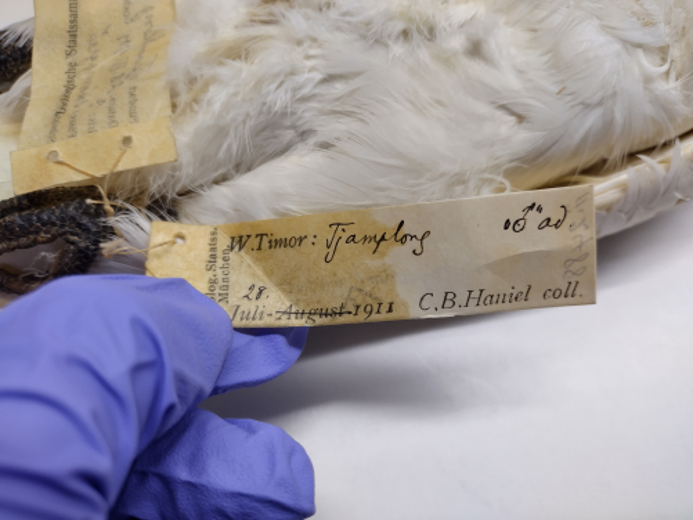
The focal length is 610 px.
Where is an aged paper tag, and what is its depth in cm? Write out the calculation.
Position in the image: (392, 262)
Endpoints: (151, 274), (595, 249)
Apparent size = √((595 - 151)² + (274 - 249)²) = 445 px
Real size ≈ 7.4 cm
Distance = focal length × real size / apparent size = 610 × 7.4 / 445 = 10.1 cm
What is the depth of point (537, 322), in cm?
13.9
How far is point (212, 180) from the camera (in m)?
0.117
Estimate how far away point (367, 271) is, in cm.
10.3
